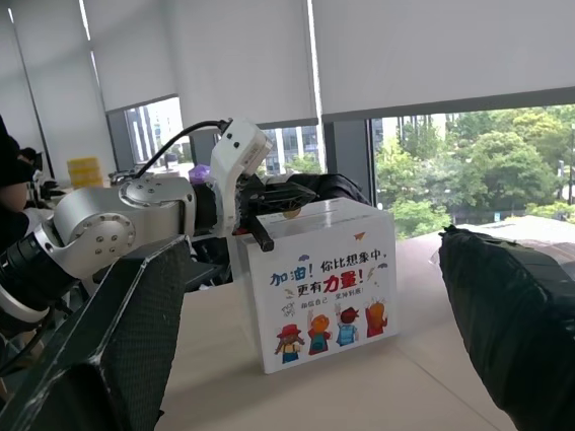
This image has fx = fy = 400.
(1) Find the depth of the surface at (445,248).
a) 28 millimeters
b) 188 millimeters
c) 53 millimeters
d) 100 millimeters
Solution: d
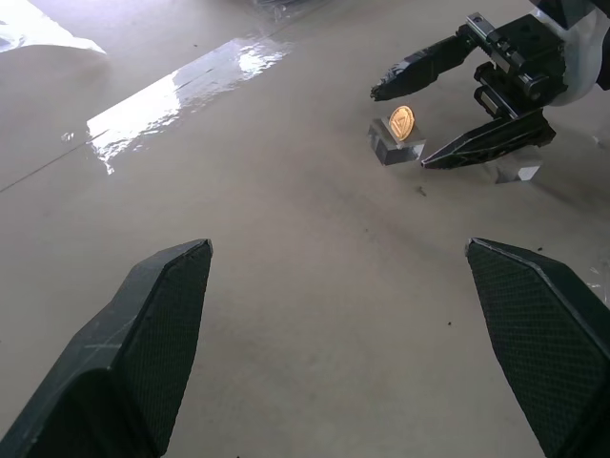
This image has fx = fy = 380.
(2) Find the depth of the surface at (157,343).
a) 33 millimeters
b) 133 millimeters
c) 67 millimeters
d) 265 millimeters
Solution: c
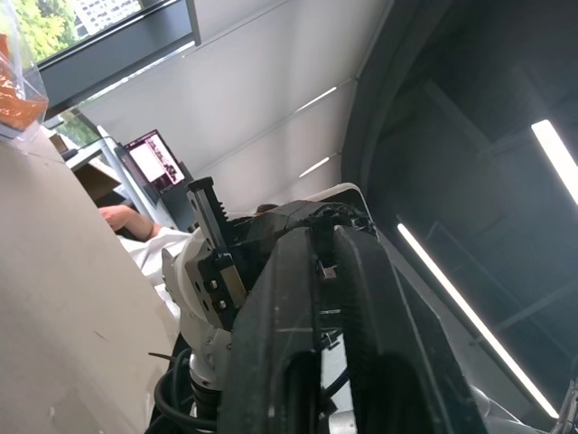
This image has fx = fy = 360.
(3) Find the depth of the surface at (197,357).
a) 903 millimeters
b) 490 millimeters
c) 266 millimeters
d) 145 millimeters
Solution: c
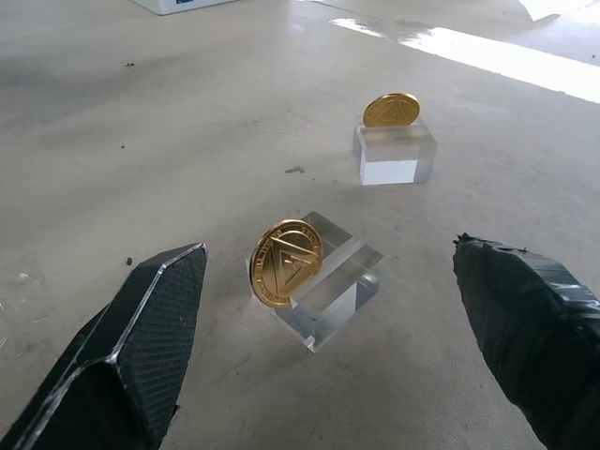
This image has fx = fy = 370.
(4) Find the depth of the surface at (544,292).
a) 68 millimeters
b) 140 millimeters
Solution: a
